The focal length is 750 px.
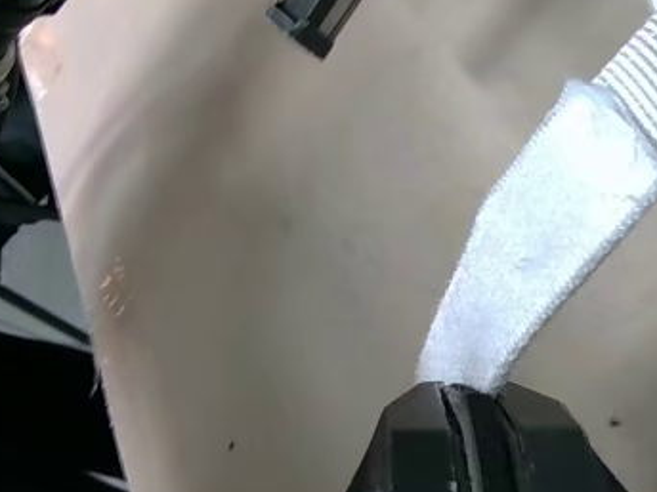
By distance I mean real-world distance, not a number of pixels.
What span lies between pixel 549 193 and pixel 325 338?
0.113m

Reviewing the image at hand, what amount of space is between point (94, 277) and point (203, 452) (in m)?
0.113

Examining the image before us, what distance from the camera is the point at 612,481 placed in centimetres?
6.8

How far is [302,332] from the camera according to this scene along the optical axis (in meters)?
0.195

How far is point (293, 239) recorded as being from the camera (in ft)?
0.696

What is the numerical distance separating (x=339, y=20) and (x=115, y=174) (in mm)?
176

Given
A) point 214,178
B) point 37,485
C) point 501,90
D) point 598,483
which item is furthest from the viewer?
point 37,485

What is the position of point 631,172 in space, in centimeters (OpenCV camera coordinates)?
(3.0, -0.7, 7.3)

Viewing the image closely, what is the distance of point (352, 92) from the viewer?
0.715 feet

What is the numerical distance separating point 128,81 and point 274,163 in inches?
5.18

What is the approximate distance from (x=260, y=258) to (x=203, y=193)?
4.8 cm

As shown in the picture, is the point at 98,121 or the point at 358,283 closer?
the point at 358,283

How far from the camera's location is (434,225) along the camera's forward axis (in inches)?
6.90

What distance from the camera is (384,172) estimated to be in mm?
195

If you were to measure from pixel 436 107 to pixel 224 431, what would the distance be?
0.102m

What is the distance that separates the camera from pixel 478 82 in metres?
0.183

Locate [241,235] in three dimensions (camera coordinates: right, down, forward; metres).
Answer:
(-0.026, -0.003, 0.231)

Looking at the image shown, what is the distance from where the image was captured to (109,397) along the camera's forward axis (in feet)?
0.835

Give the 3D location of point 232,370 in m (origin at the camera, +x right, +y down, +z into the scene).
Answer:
(-0.027, 0.035, 0.210)

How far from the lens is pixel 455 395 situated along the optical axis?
0.272 feet

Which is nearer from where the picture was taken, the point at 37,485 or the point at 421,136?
the point at 421,136

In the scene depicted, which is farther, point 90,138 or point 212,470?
point 90,138

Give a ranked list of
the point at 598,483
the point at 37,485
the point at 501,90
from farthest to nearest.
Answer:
the point at 37,485 > the point at 501,90 > the point at 598,483
